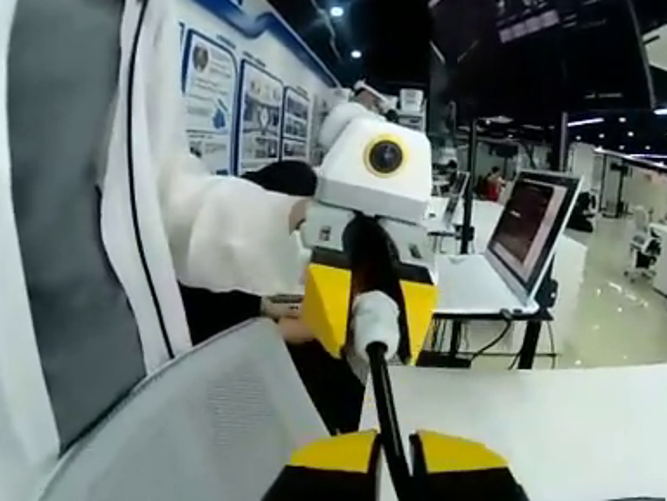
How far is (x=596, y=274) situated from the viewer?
12.123 ft

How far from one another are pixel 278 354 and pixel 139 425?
18.4cm

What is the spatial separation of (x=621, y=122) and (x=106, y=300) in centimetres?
597.1

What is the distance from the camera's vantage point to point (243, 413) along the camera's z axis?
12.58 inches

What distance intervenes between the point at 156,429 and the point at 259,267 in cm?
17.9

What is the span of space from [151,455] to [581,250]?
2.15m

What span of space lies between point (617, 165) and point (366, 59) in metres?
3.98

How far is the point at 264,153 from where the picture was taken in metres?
3.03

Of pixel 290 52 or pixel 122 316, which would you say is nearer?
pixel 122 316

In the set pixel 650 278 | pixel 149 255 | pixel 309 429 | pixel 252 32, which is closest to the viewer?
pixel 149 255

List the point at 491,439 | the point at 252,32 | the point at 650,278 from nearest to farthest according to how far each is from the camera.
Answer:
the point at 491,439, the point at 252,32, the point at 650,278

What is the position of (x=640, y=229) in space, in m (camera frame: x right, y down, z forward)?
(3.795, -0.334, 3.406)

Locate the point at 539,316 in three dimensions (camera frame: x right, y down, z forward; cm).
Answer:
(36.2, 11.6, 56.6)

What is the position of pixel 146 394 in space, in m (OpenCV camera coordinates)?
(-0.147, 0.103, 0.237)

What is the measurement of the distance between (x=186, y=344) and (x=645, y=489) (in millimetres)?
598

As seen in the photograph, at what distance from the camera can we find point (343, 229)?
0.744 feet

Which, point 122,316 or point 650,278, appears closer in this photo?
point 122,316

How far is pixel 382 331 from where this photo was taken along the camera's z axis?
0.14 m

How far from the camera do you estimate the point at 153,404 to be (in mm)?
239

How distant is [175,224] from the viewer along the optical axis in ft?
1.17

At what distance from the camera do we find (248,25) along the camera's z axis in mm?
2359

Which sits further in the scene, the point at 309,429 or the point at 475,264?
the point at 475,264

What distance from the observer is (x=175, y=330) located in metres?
0.31
